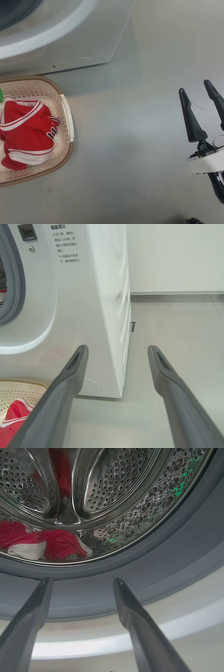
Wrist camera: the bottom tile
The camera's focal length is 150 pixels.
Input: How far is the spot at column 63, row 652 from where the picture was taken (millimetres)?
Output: about 182 millimetres
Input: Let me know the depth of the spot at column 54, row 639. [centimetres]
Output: about 18.1 centimetres
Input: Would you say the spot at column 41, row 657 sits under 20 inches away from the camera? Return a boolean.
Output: true
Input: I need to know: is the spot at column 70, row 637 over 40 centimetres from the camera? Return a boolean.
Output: false
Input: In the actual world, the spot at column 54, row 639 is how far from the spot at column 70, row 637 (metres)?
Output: about 0.021 metres
